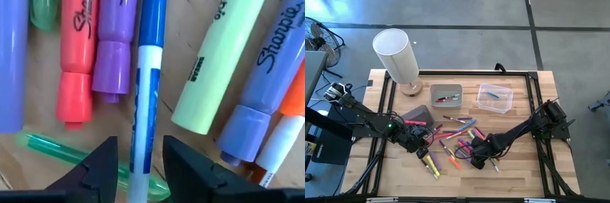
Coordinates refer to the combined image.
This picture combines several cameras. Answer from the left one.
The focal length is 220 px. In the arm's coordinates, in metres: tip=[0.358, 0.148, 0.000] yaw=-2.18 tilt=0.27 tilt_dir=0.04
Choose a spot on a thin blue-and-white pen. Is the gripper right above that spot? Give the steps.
Thin blue-and-white pen: pixel (142, 87)
Spot straight below the gripper: (142, 144)
Gap right in the picture ≈ 0.000 m
Gap up in the picture ≈ 0.029 m
Picture right, in the arm's axes = (cos(yaw), sin(yaw)) = (cos(-2.18), sin(-2.18)) = (-0.572, -0.820)
Picture up, in the arm's axes = (-sin(yaw), cos(yaw)) = (0.820, -0.572)
Move = gap right × picture right + gap up × picture up = 0.000 × (-0.572, -0.820) + 0.029 × (0.820, -0.572) = (0.024, -0.017) m
Goal = tip + move = (0.358, 0.148) + (0.024, -0.017) = (0.382, 0.131) m
Length of the move = √(0.024² + (-0.017)²) = 0.029 m
Lined up (within 0.02 m)? 0.029 ≥ 0.02, so no
